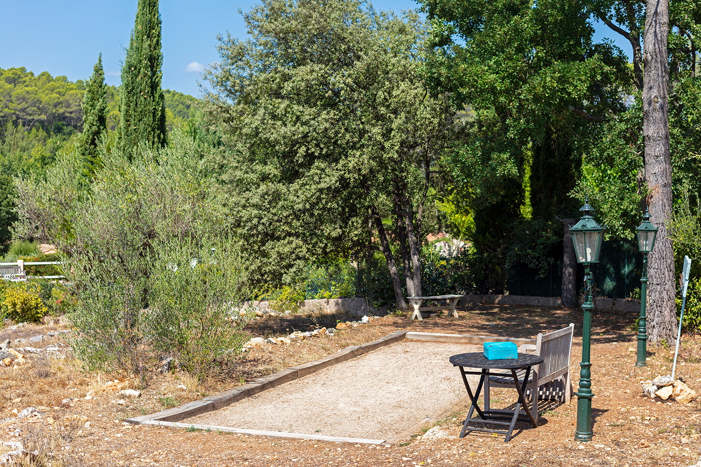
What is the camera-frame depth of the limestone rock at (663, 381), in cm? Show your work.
Opposite edges: (651, 382), (674, 380)
True size parallel to the image plane ~ 27.5 cm
Size in the image = sqrt((674 - 651)**2 + (382 - 380)**2) = 23 px
Focal length ~ 590 px
Depth = focal length * true size / size in the image = 590 * 27.5 / 23 = 705.4 cm
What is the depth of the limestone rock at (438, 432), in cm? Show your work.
Opposite edges: (421, 439), (456, 436)
True size parallel to the image plane ~ 36.1 cm
Size in the image = sqrt((456 - 421)**2 + (439 - 436)**2) = 35 px
Depth = focal length * true size / size in the image = 590 * 36.1 / 35 = 608.5 cm
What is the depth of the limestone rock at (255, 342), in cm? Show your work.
Opposite edges: (245, 343), (264, 343)
True size parallel to the image plane ~ 36.6 cm
Size in the image = 264 - 245 = 19 px
Depth = focal length * true size / size in the image = 590 * 36.6 / 19 = 1136.5 cm
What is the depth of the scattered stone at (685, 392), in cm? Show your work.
Opposite edges: (675, 382), (696, 397)
True size parallel to the image plane ~ 30.9 cm
Size in the image = sqrt((696 - 675)**2 + (397 - 382)**2) = 26 px
Depth = focal length * true size / size in the image = 590 * 30.9 / 26 = 701.2 cm
